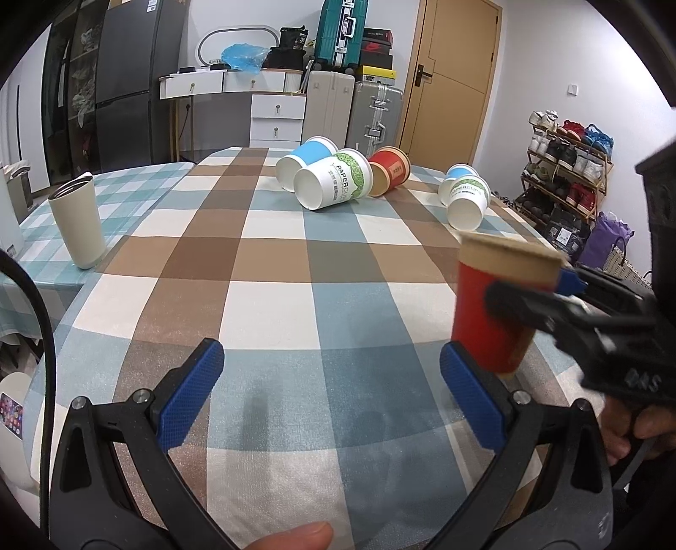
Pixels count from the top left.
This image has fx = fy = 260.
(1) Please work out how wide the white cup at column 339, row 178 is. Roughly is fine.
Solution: Roughly 0.06 m.
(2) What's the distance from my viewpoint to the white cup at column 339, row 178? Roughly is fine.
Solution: Somewhere near 0.30 m.
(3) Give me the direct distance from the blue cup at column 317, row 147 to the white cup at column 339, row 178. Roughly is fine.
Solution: I'd say 0.09 m.
